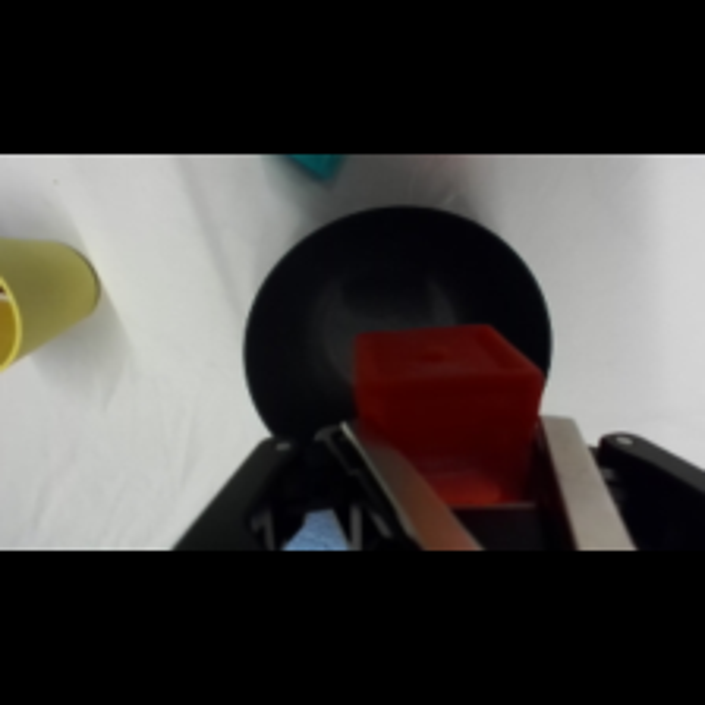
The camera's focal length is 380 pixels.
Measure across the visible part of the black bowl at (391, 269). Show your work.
True size ~ 15.9 cm
Edge pixels: (246, 351), (531, 271)
Size in the image = sqrt((531 - 246)**2 + (351 - 271)**2) = 296 px
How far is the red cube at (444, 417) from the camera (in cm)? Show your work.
True size ~ 4.9 cm
Edge pixels: (360, 417), (536, 417)
Size in the image = 536 - 360 = 176 px
Depth = focal length * true size / size in the image = 380 * 4.9 / 176 = 10.6 cm
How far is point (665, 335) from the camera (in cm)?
26.4
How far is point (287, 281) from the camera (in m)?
0.215
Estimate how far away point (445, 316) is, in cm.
26.2
